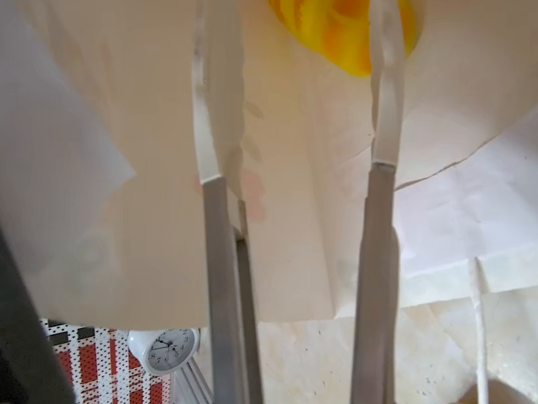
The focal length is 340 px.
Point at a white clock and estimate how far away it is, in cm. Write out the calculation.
Location: (161, 350)
Edges: (132, 353), (195, 350)
Apparent size = √((195 - 132)² + (353 - 350)²) = 63 px
True size ≈ 8.4 cm
Distance = focal length · true size / apparent size = 340 · 8.4 / 63 = 45.3 cm
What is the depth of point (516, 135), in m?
0.143
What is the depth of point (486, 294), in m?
0.159
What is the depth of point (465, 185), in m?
0.162
